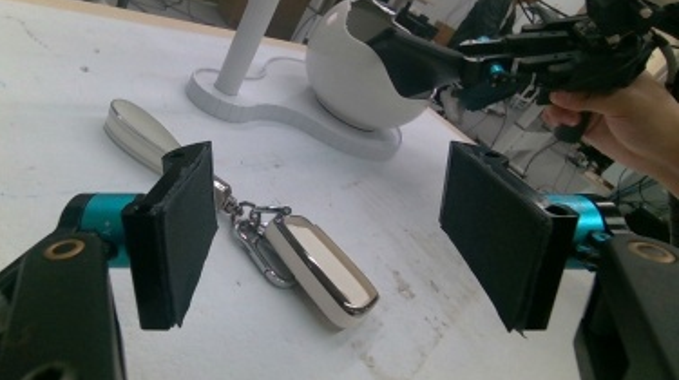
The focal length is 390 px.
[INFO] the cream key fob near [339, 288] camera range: 19 cm
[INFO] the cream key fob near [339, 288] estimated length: 7 cm
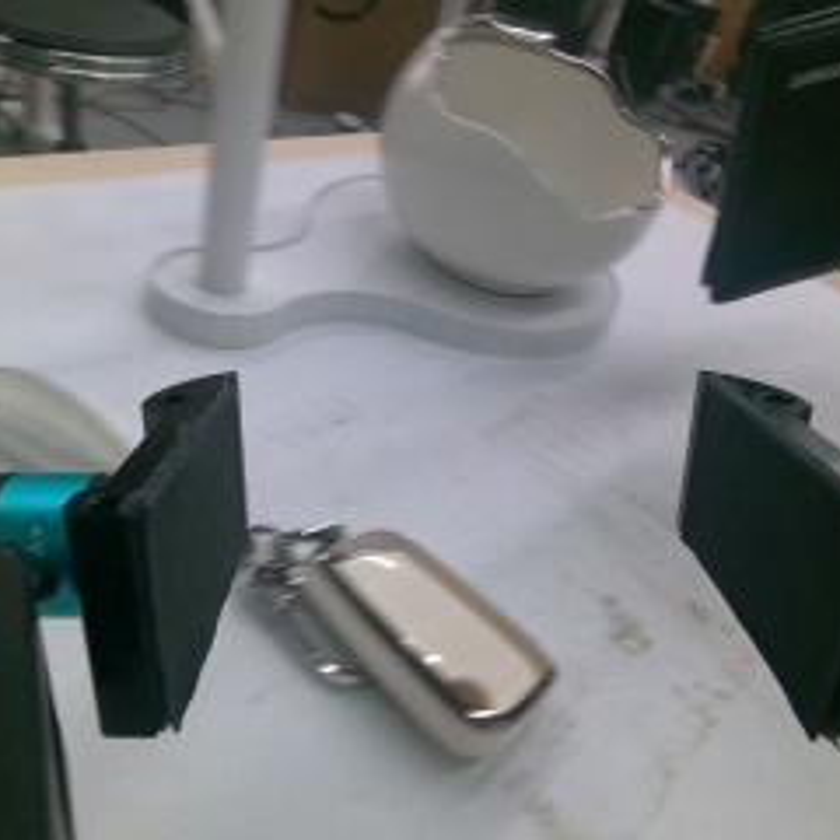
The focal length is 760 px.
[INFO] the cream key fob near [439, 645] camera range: 19 cm
